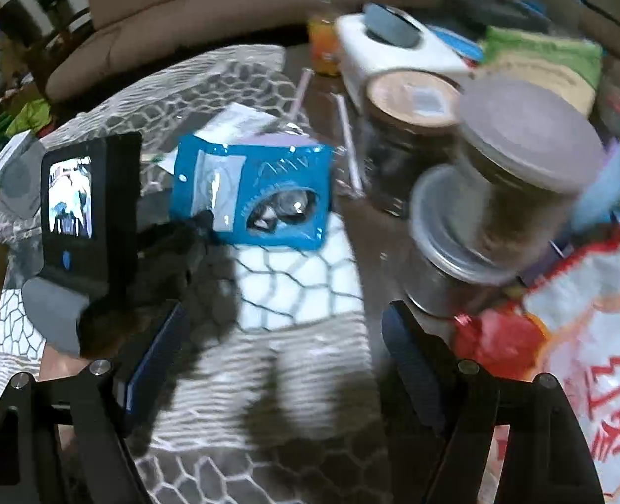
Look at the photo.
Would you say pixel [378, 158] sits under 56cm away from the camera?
yes

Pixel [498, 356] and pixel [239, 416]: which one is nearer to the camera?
pixel [498, 356]

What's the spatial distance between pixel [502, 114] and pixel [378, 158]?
about 13.5cm

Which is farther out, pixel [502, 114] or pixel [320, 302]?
pixel [320, 302]

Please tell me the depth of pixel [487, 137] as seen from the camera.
about 10.2cm

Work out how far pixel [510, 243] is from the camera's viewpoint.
about 13.2cm

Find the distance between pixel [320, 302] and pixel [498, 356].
about 13.9cm

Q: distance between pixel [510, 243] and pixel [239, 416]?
about 20.9cm

